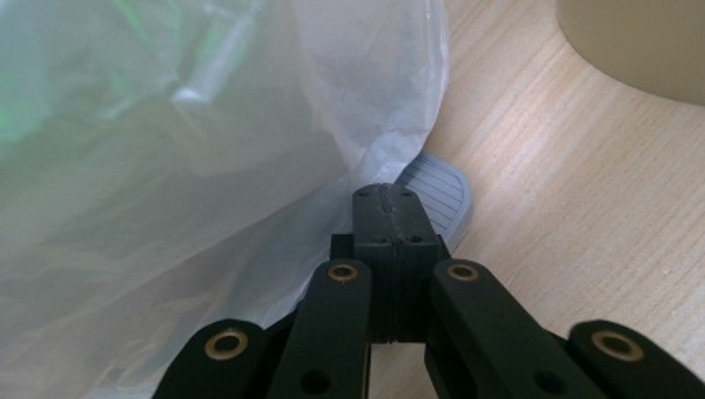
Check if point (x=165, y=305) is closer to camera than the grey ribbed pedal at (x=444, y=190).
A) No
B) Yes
B)
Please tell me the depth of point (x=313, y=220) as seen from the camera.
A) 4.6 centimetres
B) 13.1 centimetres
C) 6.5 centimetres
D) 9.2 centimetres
D)
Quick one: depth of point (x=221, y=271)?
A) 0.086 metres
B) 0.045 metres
A)
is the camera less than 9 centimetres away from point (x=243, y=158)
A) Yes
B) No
A)
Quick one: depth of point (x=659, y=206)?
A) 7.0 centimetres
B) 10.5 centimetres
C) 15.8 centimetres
B)
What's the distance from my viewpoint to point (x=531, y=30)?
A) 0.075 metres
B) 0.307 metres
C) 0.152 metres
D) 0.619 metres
C)
